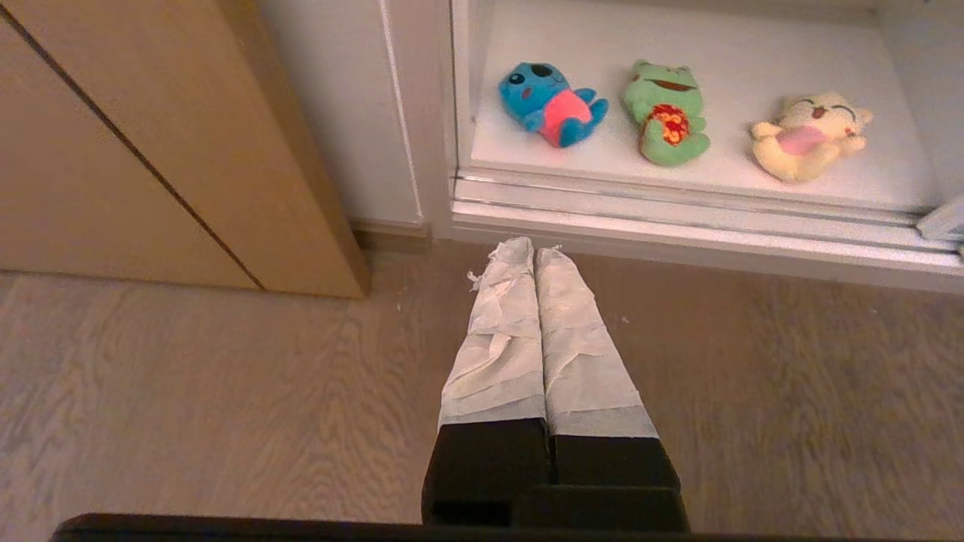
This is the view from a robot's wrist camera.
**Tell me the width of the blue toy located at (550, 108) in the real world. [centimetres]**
10.7 cm

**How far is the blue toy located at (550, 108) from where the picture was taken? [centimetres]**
78.2 cm

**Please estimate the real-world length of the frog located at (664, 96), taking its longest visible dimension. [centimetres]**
18.0 cm

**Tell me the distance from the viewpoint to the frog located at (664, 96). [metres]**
0.794 m

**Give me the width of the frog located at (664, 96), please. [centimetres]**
11.8 cm

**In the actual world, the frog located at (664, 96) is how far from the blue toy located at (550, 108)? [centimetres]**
19.0 cm

